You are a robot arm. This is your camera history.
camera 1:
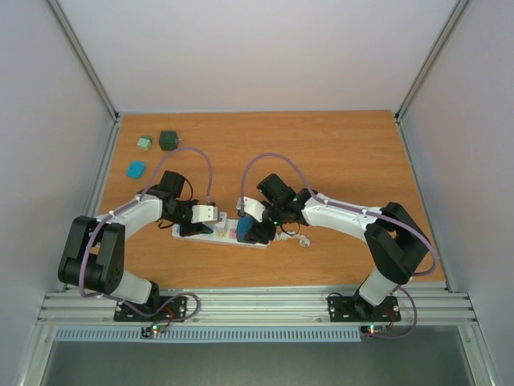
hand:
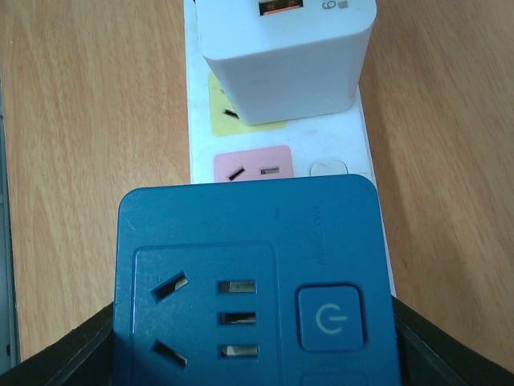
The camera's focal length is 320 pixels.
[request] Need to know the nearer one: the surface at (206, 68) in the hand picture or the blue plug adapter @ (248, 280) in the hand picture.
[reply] The blue plug adapter @ (248, 280) in the hand picture
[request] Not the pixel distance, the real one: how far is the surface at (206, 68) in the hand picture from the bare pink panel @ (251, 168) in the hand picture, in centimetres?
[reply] About 5.5 centimeters
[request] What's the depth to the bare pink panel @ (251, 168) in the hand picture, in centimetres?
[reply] About 13.9 centimeters
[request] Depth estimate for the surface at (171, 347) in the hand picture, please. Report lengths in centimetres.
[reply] About 6.5 centimeters
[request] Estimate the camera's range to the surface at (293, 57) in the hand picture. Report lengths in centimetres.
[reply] About 9.5 centimeters
